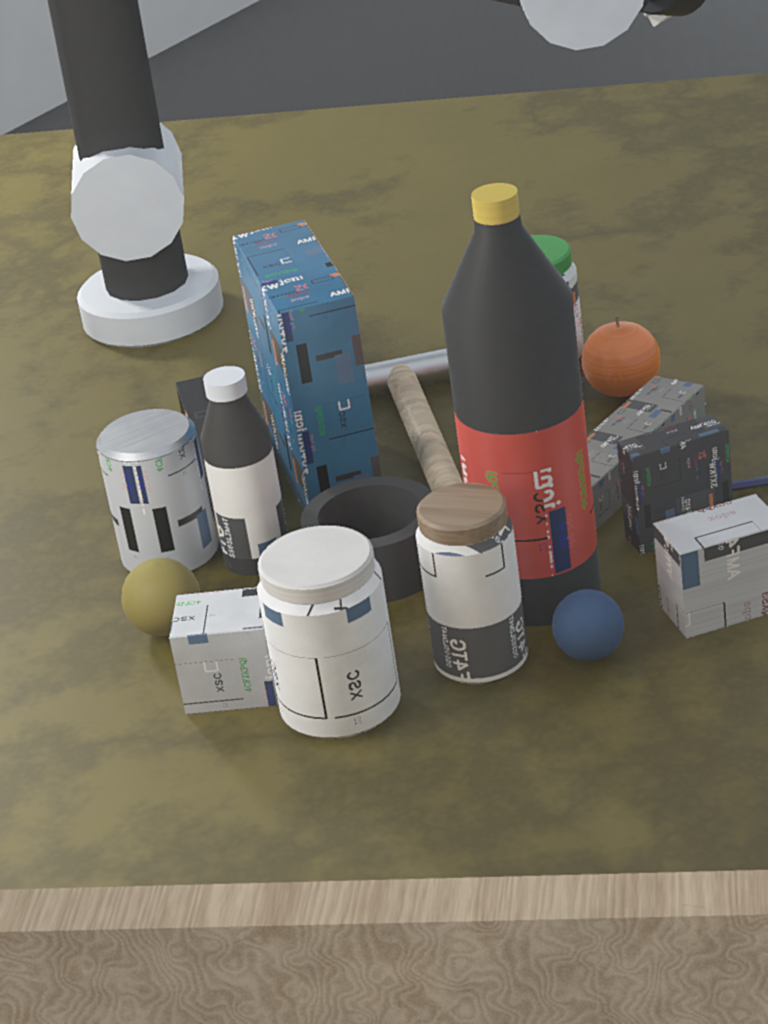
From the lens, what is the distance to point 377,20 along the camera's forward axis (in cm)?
545.3

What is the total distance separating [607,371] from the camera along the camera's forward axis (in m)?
1.87

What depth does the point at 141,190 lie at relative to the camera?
2.03 metres

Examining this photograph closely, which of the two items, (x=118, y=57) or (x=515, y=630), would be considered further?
(x=118, y=57)

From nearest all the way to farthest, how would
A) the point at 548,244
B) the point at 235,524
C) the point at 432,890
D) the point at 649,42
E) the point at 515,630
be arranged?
the point at 432,890
the point at 515,630
the point at 235,524
the point at 548,244
the point at 649,42

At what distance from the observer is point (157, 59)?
5422 mm

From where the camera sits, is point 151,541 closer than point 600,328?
Yes

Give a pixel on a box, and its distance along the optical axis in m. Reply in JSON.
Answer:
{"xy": [672, 475], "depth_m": 1.676}

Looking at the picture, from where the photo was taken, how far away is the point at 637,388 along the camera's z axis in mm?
1883

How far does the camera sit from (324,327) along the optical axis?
170.6cm

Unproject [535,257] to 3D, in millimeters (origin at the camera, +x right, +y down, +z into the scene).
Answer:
(99, -166, 1526)

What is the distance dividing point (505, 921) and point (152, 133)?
1434 millimetres

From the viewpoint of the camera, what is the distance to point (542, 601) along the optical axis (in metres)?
1.63

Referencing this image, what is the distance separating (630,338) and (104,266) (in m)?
0.51

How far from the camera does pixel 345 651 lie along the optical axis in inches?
59.66

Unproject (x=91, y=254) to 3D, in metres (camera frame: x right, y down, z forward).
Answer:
(-0.286, -0.252, 2.290)

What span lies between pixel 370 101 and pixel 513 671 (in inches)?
140.64

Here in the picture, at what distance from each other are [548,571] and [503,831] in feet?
0.76
